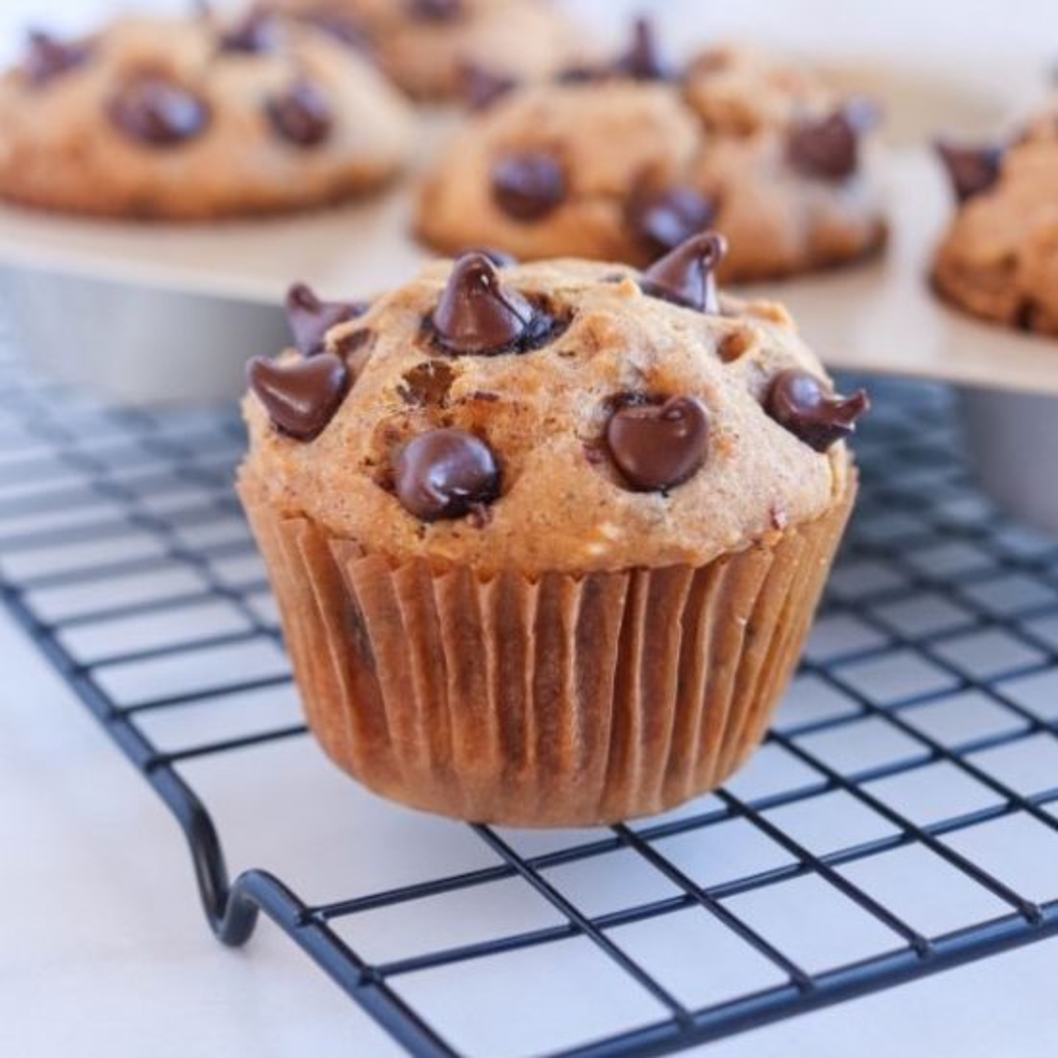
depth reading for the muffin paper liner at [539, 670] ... 32 cm
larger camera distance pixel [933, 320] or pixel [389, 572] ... pixel [933, 320]
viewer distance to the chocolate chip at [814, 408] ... 32 cm
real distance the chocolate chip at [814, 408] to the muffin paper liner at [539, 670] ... 4 cm
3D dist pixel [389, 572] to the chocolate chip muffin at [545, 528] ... 2 cm
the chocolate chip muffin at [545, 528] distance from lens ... 30 cm
